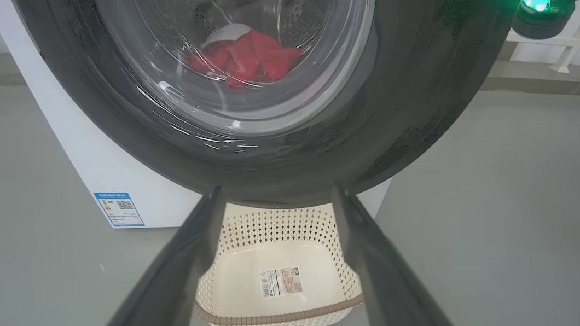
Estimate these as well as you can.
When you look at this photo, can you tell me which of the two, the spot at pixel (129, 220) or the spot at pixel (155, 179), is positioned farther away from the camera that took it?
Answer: spot at pixel (129, 220)
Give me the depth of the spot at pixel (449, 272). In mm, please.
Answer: 556
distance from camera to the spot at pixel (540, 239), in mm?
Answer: 622
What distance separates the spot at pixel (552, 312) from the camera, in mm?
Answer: 504
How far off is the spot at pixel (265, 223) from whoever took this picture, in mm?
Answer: 547
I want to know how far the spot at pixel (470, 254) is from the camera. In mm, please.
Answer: 590
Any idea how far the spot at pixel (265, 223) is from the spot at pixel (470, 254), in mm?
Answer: 447
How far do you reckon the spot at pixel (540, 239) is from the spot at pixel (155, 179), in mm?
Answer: 850
